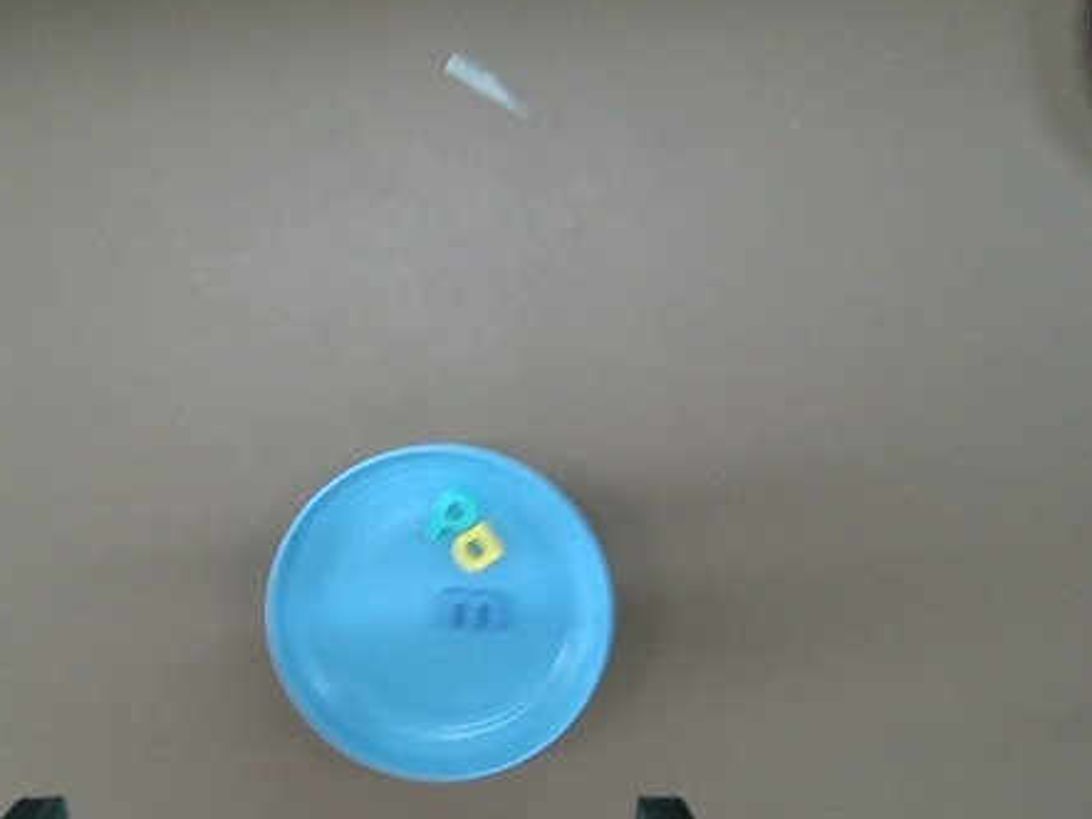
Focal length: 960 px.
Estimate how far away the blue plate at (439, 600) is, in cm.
55.0
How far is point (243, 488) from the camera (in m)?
0.575
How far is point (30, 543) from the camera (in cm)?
58.6
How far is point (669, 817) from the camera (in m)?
0.138
